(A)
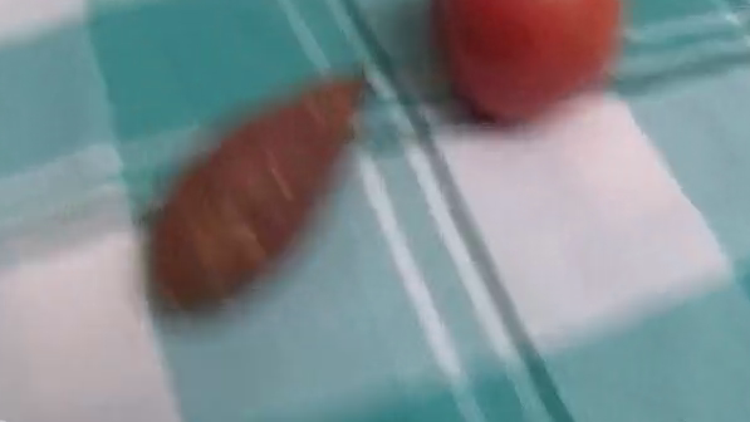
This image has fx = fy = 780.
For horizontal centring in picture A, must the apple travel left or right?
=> Left
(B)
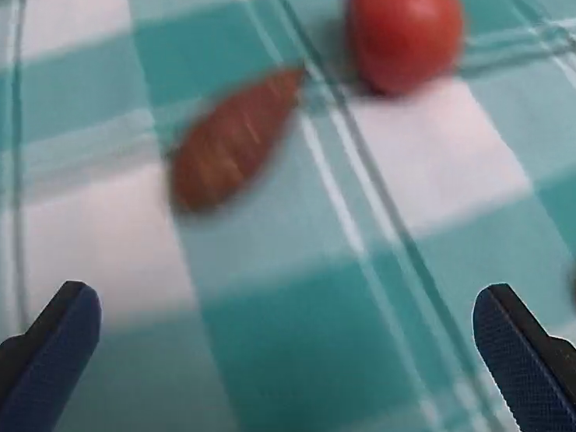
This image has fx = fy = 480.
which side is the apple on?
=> Right
